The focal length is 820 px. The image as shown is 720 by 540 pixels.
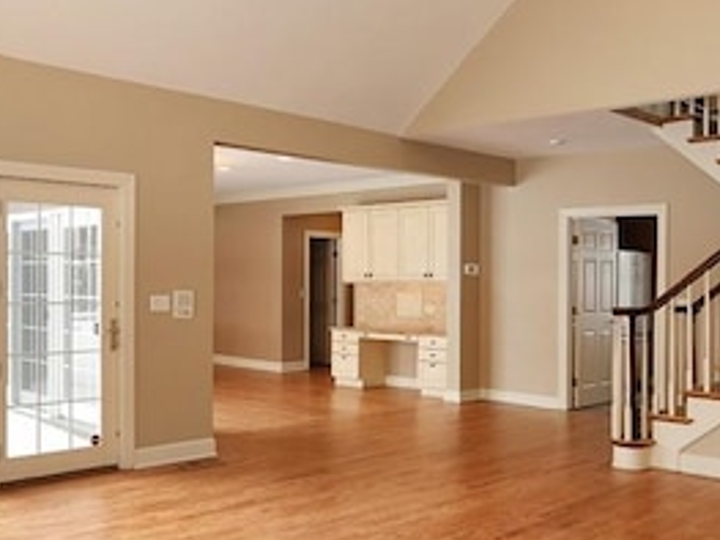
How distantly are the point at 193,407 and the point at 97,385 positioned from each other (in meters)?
0.82

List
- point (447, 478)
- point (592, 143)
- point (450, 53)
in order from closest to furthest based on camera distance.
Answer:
point (447, 478) → point (450, 53) → point (592, 143)

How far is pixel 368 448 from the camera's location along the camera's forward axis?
21.9 ft

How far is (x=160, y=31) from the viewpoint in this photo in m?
5.29

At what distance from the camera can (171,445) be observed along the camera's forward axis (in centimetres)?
590

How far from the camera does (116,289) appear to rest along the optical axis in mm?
5586

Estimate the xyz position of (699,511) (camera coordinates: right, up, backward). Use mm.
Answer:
(1956, -1425, -5007)

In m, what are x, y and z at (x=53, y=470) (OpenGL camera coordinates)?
(-2.08, -1.35, -5.26)

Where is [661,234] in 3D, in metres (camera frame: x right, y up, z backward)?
(2.89, 0.32, -8.50)

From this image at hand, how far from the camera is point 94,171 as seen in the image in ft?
17.8

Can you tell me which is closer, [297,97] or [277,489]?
[277,489]

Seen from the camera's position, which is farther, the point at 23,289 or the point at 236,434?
the point at 236,434

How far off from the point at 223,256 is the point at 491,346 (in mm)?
5046

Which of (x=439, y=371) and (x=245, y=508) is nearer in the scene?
(x=245, y=508)

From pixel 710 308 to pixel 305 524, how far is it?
11.9 ft

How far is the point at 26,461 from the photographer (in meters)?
5.11

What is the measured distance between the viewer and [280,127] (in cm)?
664

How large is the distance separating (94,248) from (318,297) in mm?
7611

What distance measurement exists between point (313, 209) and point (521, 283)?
348cm

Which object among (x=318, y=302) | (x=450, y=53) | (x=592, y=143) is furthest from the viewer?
(x=318, y=302)

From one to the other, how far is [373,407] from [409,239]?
2262mm

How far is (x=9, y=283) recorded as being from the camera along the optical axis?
16.5 ft

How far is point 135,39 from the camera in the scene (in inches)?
208
